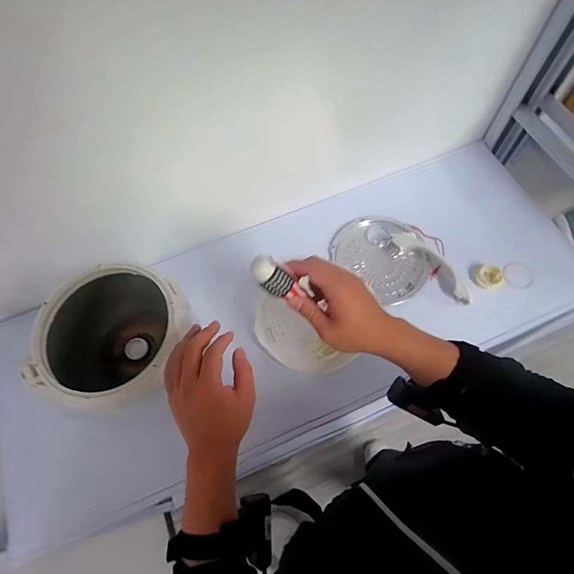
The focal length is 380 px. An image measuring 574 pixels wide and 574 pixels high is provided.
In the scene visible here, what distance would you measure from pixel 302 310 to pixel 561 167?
667mm

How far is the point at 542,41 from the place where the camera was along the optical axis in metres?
0.72

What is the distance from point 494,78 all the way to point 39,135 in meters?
0.91

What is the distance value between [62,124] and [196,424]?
617 millimetres

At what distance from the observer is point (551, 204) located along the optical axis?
4.821 feet

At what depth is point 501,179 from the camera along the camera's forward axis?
33.61 inches

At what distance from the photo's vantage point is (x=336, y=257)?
757mm

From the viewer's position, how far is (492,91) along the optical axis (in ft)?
2.69

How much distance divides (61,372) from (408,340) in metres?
0.49

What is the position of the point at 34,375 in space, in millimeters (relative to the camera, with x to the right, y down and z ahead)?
(-322, 113, 484)

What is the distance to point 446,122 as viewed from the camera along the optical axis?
881 millimetres

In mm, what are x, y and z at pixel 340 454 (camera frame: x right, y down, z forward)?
(229, 711, 1615)

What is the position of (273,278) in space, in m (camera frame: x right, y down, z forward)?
(-0.015, -0.010, 0.420)

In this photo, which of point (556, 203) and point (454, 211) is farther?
point (556, 203)

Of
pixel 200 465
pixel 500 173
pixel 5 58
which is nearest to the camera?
pixel 200 465

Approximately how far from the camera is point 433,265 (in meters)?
0.75

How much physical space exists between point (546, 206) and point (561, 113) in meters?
0.82

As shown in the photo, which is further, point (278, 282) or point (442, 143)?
point (442, 143)

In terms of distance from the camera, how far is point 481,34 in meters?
0.75

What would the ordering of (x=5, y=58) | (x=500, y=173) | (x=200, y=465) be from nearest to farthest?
(x=200, y=465), (x=5, y=58), (x=500, y=173)

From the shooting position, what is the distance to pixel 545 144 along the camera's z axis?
2.573 feet

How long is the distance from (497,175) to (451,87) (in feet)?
0.72

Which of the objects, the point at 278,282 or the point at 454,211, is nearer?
the point at 278,282
